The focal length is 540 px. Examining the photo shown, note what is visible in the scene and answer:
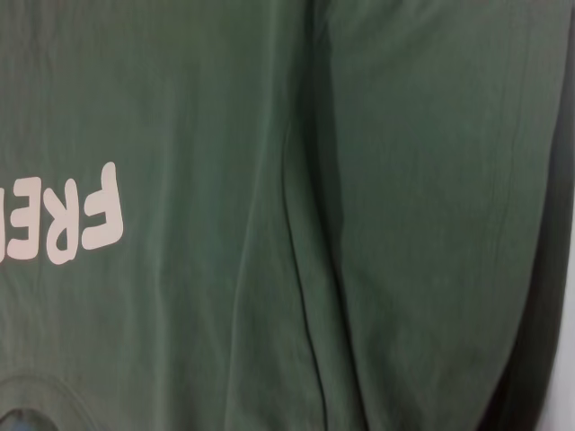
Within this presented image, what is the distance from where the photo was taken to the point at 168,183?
0.932 ft

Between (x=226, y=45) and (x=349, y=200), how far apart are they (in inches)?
4.25

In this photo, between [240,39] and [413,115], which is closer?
[413,115]

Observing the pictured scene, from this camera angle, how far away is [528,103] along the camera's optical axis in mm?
189

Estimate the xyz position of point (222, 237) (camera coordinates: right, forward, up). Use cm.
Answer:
(-3.4, 25.9, -1.0)

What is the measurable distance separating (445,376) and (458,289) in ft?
0.104

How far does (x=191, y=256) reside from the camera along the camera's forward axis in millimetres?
269

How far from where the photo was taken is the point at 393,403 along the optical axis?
206mm

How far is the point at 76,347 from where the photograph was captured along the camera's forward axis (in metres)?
0.313

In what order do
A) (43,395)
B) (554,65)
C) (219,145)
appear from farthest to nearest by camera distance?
(43,395), (219,145), (554,65)

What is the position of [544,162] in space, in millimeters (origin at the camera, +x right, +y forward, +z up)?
(85, 185, 18)

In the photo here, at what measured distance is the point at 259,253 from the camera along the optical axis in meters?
0.246

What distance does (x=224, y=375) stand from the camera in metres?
0.251

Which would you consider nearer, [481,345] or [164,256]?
[481,345]

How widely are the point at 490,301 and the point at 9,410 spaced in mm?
304

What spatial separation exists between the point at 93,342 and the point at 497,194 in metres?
0.228

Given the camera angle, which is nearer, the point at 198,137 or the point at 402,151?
the point at 402,151

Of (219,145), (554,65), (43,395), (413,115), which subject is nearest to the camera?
(554,65)

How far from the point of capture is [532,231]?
185mm

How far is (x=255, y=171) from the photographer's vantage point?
25.2 cm

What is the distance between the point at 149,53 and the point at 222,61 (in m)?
0.057

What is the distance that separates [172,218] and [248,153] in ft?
0.184

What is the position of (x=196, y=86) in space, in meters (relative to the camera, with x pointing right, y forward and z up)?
(-0.050, 0.281, 0.067)
